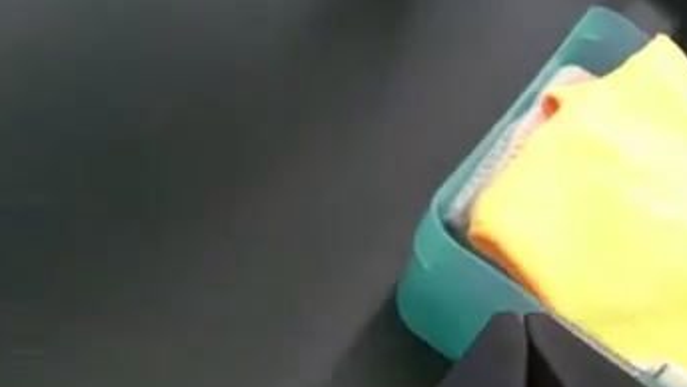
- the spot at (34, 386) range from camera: 9.1 in
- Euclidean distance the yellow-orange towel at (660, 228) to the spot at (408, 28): 9.3 in
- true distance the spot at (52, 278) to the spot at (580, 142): 8.7 in
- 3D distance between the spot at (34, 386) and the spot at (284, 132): 6.4 in
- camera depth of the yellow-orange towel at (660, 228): 10.3 in
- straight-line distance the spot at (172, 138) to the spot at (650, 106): 9.5 in
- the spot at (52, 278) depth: 10.2 in
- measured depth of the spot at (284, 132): 13.5 in
